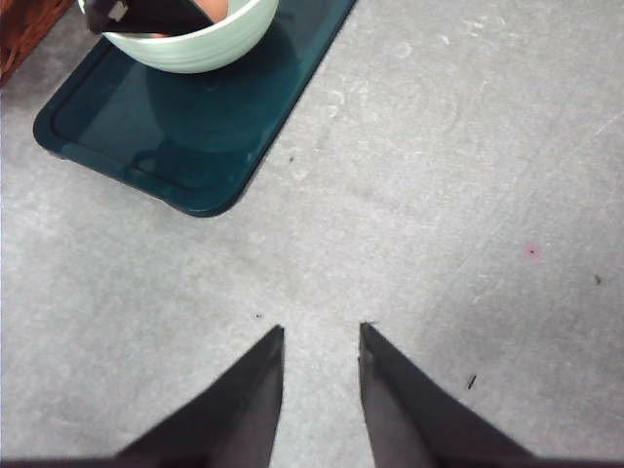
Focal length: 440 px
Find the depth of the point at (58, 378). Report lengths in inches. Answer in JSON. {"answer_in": 9.8}
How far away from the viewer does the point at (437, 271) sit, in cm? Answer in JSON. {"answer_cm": 25.8}
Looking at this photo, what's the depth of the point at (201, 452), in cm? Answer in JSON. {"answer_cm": 6.7}
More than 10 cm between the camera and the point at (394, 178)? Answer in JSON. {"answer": true}
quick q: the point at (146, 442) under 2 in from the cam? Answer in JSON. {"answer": false}
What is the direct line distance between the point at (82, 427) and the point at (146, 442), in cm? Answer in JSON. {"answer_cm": 20.9}
